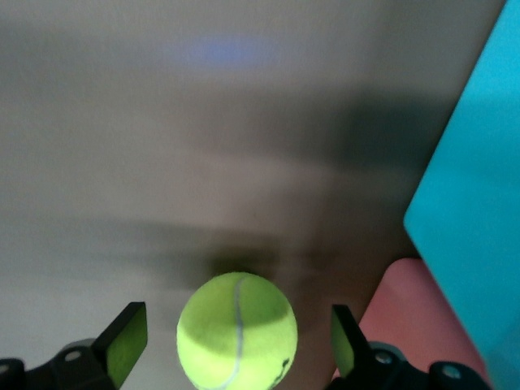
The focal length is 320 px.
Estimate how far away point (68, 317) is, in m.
0.203
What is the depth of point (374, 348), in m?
0.114
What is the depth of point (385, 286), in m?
0.194
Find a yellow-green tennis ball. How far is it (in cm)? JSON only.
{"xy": [237, 332], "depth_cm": 14.0}
